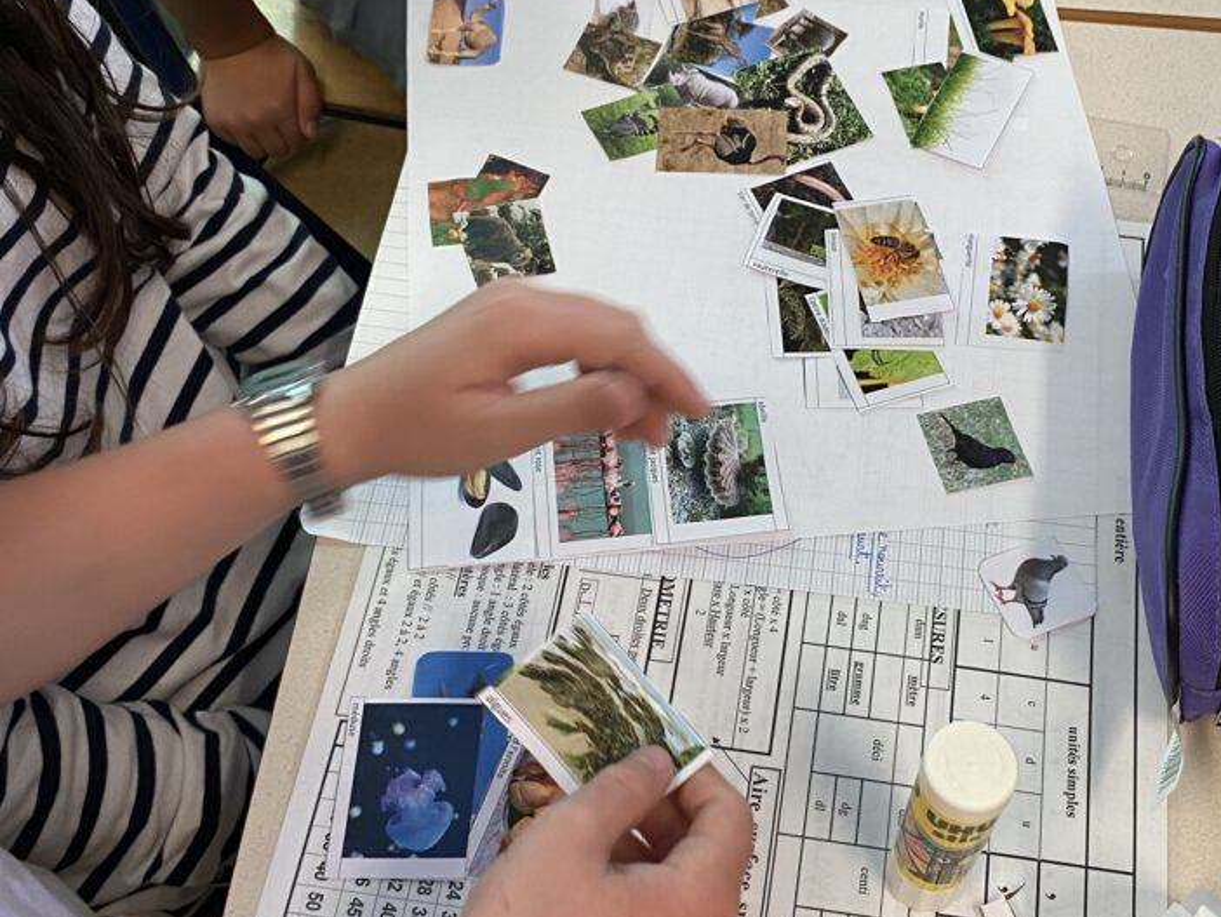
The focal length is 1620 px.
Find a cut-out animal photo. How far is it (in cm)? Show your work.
Pixel: (592, 707)
Edge pixels: (507, 676), (708, 752)
Apparent size = √((708 - 507)² + (752 - 676)²) = 215 px
Physical size ≈ 7.3 cm
Depth = focal length × physical size / apparent size = 1620 × 7.3 / 215 = 55.0 cm
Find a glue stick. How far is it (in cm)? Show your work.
Pixel: (950, 813)
Edge pixels: (908, 905), (987, 728)
Apparent size = √((987 - 908)² + (905 - 728)²) = 194 px
Physical size ≈ 6.1 cm
Depth = focal length × physical size / apparent size = 1620 × 6.1 / 194 = 50.9 cm
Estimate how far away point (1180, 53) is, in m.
0.748
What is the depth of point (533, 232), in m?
0.687
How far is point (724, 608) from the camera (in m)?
0.609
